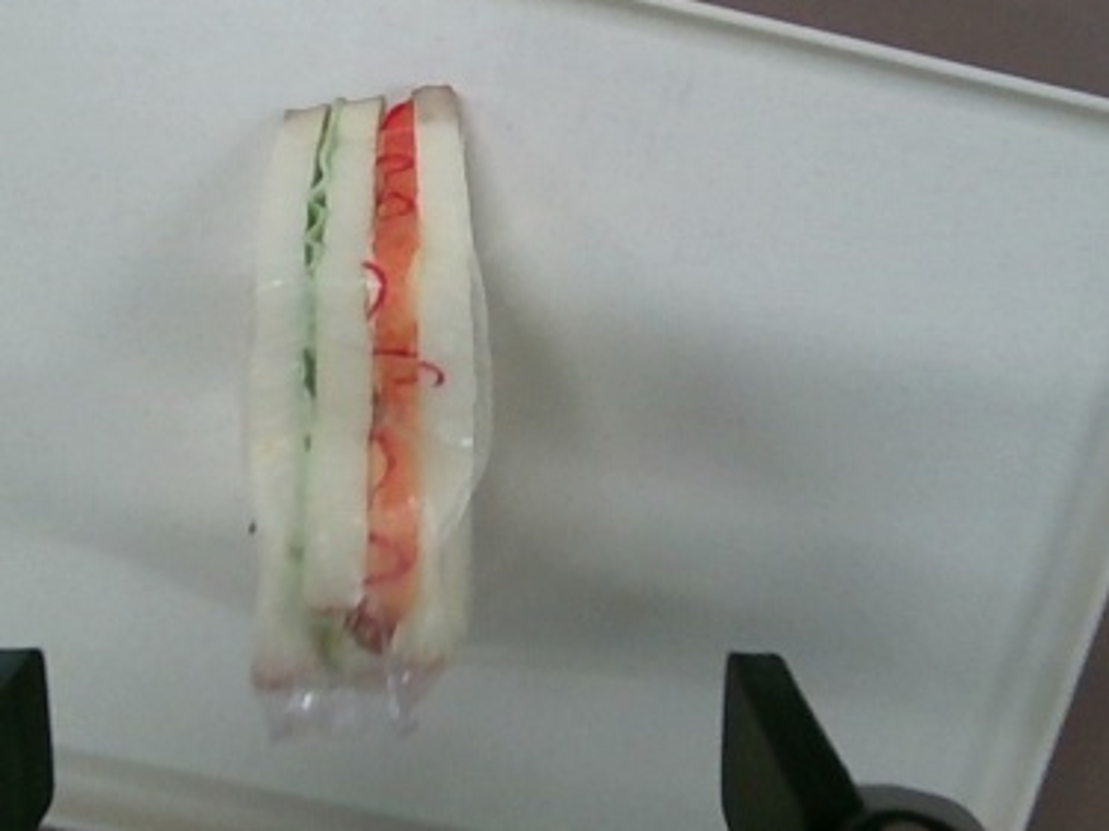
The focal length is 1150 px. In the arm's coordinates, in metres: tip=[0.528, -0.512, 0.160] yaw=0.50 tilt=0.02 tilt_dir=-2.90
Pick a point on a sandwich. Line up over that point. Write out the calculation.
Sandwich: pixel (368, 412)
Going straight down, the gripper lands at: (427, 486)
Error right in the image ≈ -0.013 m
Error up in the image ≈ 0.015 m
Image right, in the arm's axes = (cos(yaw), sin(yaw)) = (cos(0.50), sin(0.50)) = (0.878, 0.479)
Image up, in the arm's axes = (-sin(yaw), cos(yaw)) = (-0.479, 0.878)
Move = error right · image right + error up · image up = -0.013 · (0.878, 0.479) + 0.015 · (-0.479, 0.878) = (-0.019, 0.007) m
Target = tip + move = (0.528, -0.512) + (-0.019, 0.007) = (0.509, -0.505) m
Length of the move = √((-0.019)² + 0.007²) = 0.02025 m
Lined up before moving (within 0.02 m)? 0.02025 ≥ 0.02, so no
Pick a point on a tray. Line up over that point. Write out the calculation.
Tray: pixel (797, 374)
Going straight down, the gripper lands at: (427, 486)
Error right in the image ≈ 0.097 m
Error up in the image ≈ 0.007 m
Image right, in the arm's axes = (cos(yaw), sin(yaw)) = (cos(0.50), sin(0.50)) = (0.878, 0.479)
Image up, in the arm's axes = (-sin(yaw), cos(yaw)) = (-0.479, 0.878)
Move = error right · image right + error up · image up = 0.097 · (0.878, 0.479) + 0.007 · (-0.479, 0.878) = (0.082, 0.053) m
Target = tip + move = (0.528, -0.512) + (0.082, 0.053) = (0.610, -0.459) m
Length of the move = √(0.082² + 0.053²) = 0.098 m
Lined up before moving (within 0.02 m)? 0.098 ≥ 0.02, so no
